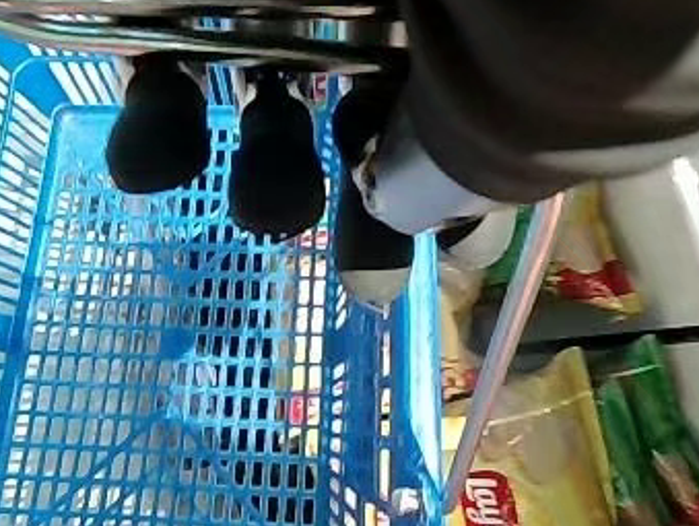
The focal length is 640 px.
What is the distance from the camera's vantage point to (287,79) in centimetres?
13.2

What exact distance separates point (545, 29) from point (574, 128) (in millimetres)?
12

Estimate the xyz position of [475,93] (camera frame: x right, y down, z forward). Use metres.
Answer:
(0.013, -0.018, 0.071)

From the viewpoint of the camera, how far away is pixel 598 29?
2.26 inches

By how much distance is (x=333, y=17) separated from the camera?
109 mm

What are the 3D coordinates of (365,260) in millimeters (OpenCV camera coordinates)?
(3, -1, 138)

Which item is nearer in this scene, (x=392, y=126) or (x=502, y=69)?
(x=502, y=69)

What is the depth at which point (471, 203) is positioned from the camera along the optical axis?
0.094 meters

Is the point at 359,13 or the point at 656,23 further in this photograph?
the point at 359,13

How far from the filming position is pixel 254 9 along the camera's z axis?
4.17 inches

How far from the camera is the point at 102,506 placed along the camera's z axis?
0.394 meters

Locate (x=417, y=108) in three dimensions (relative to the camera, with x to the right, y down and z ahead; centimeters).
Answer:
(0.8, -1.9, 8.1)

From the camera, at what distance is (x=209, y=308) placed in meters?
0.426

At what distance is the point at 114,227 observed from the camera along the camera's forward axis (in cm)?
42.9

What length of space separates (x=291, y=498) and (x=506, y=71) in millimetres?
387

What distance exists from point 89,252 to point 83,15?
351 millimetres

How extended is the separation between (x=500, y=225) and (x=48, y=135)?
36.6cm

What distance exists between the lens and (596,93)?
6.3 centimetres

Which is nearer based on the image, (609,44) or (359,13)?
(609,44)

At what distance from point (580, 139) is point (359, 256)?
0.072 meters
